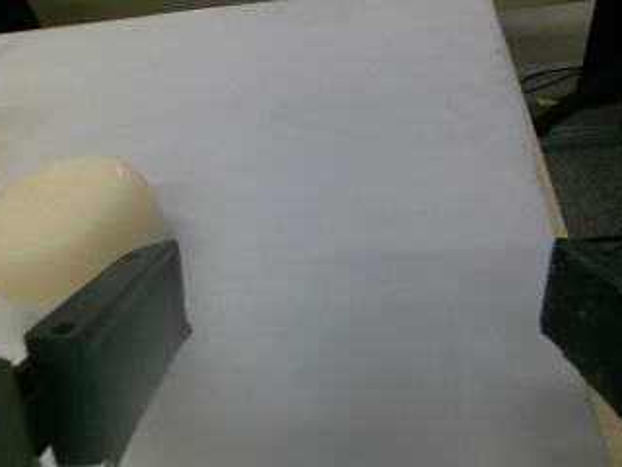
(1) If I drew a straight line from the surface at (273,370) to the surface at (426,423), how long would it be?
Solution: 1.9 inches
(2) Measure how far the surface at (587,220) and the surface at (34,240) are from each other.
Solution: 50.5 inches
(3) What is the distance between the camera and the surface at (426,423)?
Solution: 4.5 inches
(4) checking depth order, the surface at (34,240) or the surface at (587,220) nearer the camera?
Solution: the surface at (34,240)
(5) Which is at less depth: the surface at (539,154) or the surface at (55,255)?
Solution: the surface at (55,255)
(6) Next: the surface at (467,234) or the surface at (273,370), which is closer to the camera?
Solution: the surface at (273,370)
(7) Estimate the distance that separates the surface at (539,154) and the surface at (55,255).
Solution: 7.8 inches
